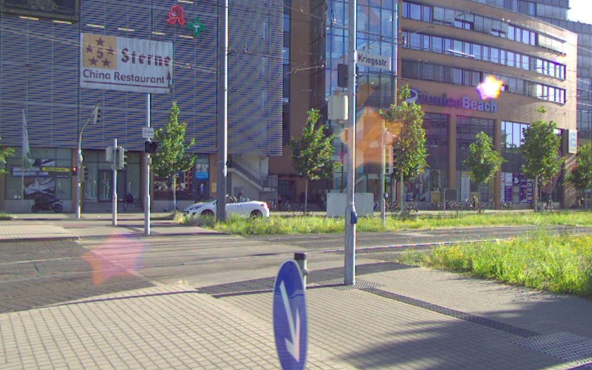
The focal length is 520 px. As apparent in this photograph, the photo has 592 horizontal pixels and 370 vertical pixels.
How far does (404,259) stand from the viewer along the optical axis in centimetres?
1098

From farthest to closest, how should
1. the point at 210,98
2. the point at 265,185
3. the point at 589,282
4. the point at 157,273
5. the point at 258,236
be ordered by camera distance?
the point at 265,185, the point at 210,98, the point at 258,236, the point at 157,273, the point at 589,282

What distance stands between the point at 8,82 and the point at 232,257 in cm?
3300

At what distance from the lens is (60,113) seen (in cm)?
3784

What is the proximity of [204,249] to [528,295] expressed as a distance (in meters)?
7.47

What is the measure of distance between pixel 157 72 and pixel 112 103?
4.27m

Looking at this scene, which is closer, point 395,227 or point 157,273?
point 157,273

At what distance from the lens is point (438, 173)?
2348 inches

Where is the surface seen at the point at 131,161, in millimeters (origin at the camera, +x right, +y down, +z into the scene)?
(-13709, -1883, 42524)

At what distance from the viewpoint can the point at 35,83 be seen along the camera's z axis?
37092mm

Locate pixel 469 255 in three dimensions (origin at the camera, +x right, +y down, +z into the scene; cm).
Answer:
(332, 130, 1013)

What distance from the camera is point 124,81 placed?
130ft

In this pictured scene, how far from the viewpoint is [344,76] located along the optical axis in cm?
814

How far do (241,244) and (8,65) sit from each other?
31.3 m

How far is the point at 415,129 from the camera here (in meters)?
27.2

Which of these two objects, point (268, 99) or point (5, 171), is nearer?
point (5, 171)

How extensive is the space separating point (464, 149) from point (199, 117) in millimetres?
24750

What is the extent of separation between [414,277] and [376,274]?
63 centimetres

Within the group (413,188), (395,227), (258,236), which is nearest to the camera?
(258,236)

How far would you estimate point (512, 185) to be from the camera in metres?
66.2

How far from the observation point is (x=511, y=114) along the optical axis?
65546mm

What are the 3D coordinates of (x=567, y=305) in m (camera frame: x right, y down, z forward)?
(3.55, 1.53, 7.00)
